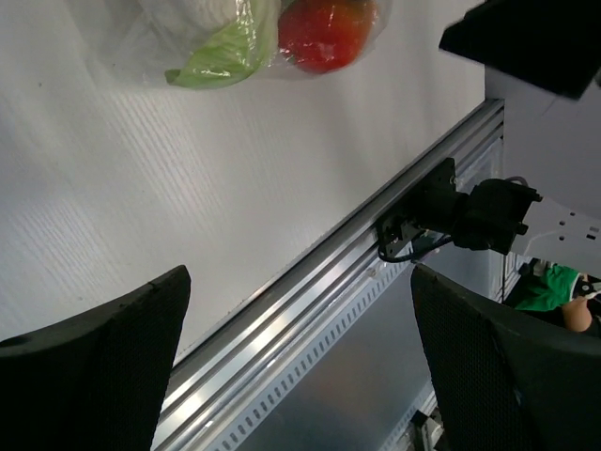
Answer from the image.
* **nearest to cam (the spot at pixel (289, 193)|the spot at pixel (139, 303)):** the spot at pixel (139, 303)
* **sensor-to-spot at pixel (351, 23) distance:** 0.265 m
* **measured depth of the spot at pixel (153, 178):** 0.275 m
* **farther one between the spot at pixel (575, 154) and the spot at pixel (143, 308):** the spot at pixel (575, 154)
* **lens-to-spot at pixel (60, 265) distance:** 0.246 m
